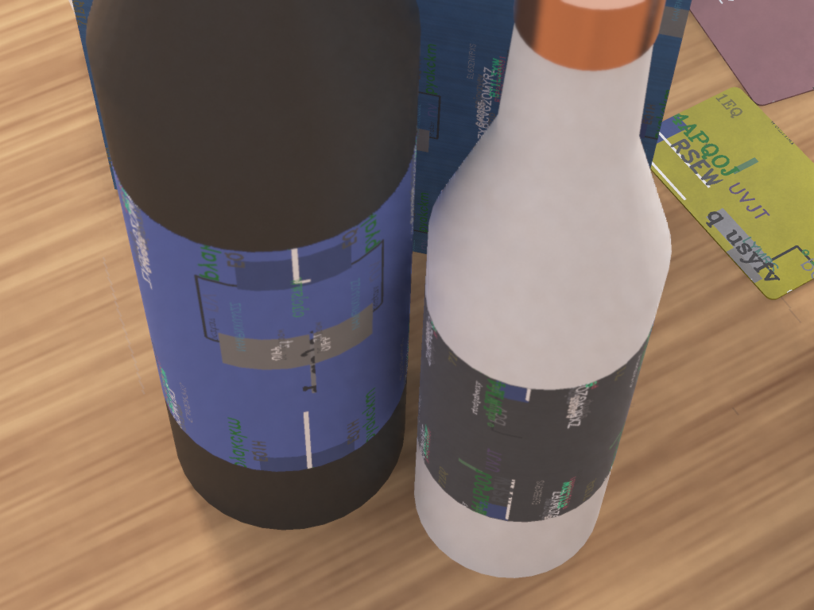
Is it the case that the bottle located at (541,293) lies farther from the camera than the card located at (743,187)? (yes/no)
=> No
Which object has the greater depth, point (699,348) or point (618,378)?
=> Point (699,348), I'd say.
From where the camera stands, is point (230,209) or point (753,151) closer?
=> Point (230,209) is nearer.
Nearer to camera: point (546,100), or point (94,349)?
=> point (546,100)
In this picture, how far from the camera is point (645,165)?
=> Its depth is about 0.344m.
